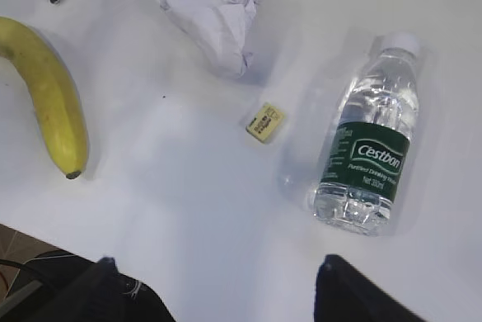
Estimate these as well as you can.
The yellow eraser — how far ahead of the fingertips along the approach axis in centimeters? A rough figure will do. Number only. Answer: 26
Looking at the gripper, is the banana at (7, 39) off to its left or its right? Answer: left
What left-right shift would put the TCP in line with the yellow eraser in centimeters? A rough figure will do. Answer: right 5
